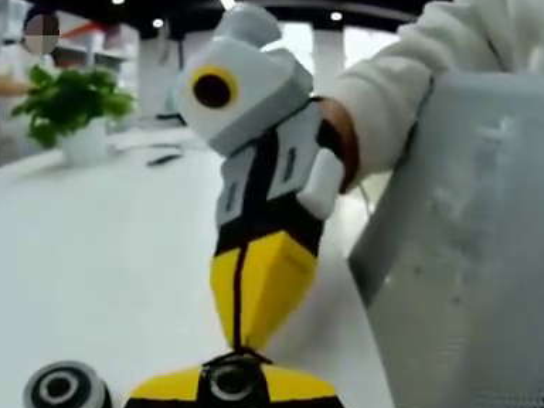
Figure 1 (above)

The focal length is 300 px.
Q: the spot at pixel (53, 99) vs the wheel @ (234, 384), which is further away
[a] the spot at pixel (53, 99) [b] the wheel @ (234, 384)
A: [a]
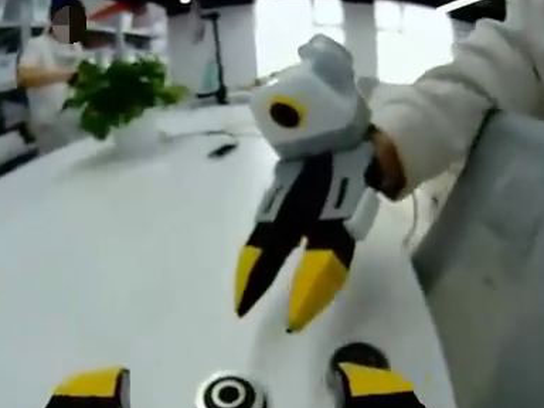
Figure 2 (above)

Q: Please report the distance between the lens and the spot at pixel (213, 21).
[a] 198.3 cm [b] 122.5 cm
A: [a]
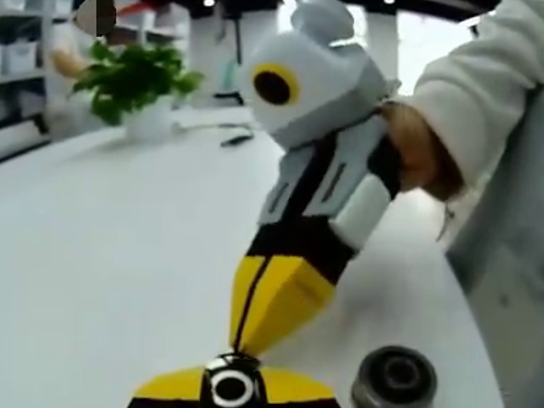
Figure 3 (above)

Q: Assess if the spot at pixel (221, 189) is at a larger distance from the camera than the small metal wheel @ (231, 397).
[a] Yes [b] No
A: [a]
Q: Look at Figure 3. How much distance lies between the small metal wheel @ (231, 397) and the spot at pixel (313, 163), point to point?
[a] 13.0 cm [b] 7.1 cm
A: [a]
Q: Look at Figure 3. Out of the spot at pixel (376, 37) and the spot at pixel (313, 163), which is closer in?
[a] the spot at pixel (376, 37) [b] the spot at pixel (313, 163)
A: [b]
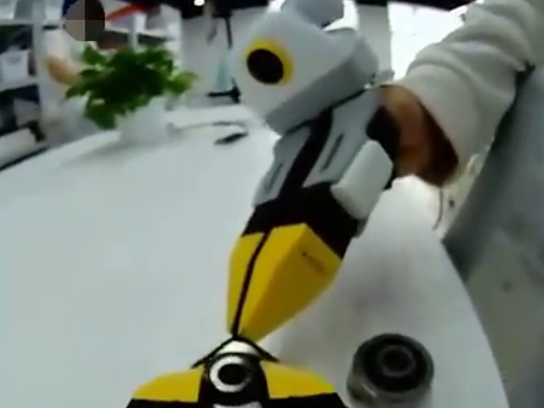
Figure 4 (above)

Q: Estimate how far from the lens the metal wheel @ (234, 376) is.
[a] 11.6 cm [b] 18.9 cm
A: [a]
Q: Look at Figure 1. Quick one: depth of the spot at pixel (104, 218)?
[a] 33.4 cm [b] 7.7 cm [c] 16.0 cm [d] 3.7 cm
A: [a]
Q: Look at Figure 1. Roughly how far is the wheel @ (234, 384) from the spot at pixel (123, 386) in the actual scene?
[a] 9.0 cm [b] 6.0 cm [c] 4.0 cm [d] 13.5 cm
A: [b]
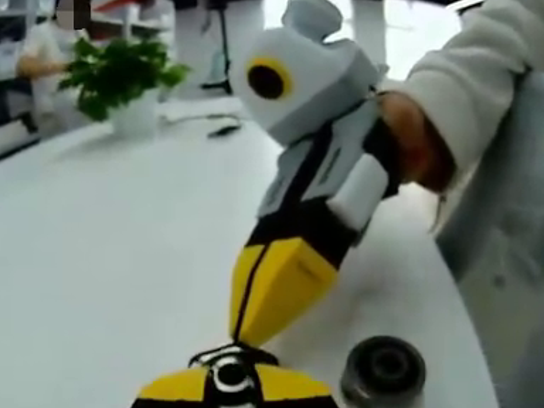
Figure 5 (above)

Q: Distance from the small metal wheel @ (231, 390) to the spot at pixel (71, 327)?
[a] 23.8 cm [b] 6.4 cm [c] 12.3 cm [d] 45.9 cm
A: [c]
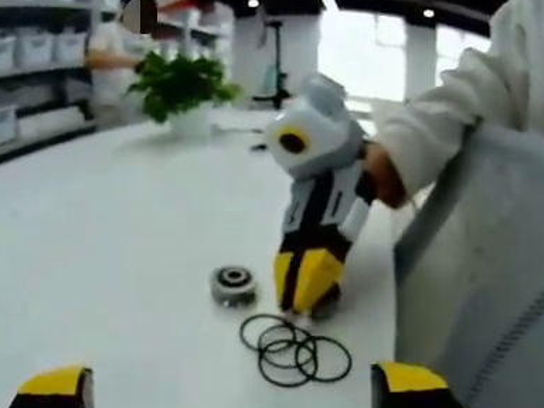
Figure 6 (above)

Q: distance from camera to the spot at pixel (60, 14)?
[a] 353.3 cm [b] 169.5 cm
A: [b]
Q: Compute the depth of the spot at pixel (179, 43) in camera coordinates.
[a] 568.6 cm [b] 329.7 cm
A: [b]
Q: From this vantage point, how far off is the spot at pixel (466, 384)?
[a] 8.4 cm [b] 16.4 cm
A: [b]
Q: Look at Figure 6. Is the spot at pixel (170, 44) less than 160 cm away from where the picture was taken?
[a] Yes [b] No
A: [b]
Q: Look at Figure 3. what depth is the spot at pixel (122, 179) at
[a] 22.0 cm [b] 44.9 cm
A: [b]
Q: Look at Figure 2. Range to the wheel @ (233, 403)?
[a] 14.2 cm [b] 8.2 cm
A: [a]
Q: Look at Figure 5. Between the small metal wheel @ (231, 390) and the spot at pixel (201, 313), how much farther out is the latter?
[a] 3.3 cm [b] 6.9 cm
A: [b]
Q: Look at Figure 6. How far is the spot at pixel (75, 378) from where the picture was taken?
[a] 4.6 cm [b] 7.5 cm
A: [b]
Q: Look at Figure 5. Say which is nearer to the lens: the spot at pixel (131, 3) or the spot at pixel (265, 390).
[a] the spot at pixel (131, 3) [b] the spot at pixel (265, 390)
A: [b]
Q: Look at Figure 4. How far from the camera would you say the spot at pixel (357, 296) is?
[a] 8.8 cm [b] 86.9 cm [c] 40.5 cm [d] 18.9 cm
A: [d]
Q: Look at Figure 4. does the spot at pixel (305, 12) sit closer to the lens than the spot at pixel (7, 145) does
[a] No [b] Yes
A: [b]
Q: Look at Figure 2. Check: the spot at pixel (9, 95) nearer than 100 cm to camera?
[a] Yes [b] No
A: [b]
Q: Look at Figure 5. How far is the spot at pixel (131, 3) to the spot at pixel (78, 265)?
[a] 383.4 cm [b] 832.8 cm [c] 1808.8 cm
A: [a]
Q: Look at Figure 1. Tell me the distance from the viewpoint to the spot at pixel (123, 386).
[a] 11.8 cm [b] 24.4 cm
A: [a]
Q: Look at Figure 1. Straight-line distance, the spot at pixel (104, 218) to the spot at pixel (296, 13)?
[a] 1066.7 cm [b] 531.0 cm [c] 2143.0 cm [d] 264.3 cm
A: [b]
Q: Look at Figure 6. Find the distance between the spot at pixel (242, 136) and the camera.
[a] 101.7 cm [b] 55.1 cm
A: [a]
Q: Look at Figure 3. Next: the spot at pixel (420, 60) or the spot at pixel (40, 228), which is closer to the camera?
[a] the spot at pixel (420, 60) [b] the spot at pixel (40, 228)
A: [b]
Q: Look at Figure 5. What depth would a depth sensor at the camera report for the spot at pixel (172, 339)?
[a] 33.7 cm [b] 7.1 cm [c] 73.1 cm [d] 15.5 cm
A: [d]
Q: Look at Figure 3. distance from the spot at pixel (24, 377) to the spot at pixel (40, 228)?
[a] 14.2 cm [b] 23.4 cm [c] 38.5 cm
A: [b]
